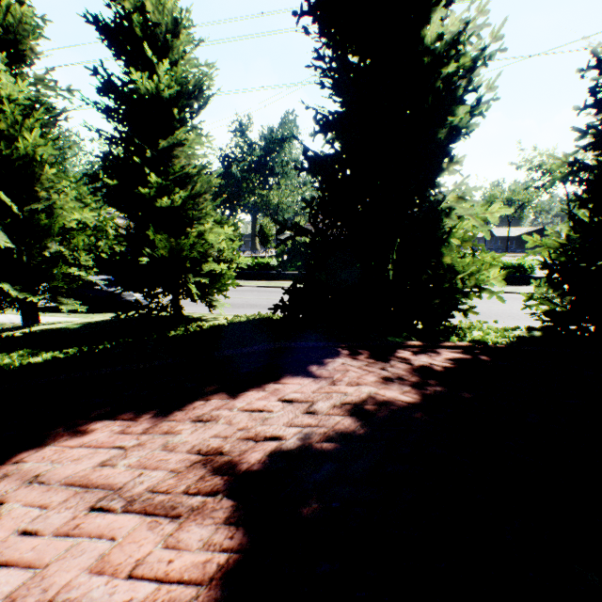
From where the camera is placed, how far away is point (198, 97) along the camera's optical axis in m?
7.74

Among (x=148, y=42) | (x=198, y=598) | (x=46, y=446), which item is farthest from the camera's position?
(x=148, y=42)

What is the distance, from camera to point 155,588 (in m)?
1.40

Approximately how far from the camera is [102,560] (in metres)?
1.53

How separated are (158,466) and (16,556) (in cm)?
77

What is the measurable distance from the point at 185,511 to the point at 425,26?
719cm

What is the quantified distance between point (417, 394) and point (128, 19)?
368 inches

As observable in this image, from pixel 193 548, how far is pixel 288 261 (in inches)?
255

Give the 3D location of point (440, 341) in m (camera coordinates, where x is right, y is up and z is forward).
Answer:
(2.39, -0.70, 5.15)

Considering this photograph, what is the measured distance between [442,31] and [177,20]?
5815 mm

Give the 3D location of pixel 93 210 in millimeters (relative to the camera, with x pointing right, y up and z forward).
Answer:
(-7197, 3150, 10445)

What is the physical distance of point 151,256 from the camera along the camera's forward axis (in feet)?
22.8

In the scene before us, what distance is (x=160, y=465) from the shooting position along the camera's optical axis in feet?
7.18

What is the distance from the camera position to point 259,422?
8.84 feet

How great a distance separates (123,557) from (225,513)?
0.52 meters

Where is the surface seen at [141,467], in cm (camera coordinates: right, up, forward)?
(-114, -120, 216)

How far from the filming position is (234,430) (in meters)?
2.59

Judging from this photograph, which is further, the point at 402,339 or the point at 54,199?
the point at 54,199

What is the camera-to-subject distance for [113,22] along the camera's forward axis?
22.5 ft

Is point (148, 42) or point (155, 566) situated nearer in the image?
point (155, 566)

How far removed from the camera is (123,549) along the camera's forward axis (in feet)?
5.19

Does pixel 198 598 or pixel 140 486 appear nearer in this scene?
pixel 198 598

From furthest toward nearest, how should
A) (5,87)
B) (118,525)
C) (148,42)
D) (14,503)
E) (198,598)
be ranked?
(5,87), (148,42), (14,503), (118,525), (198,598)
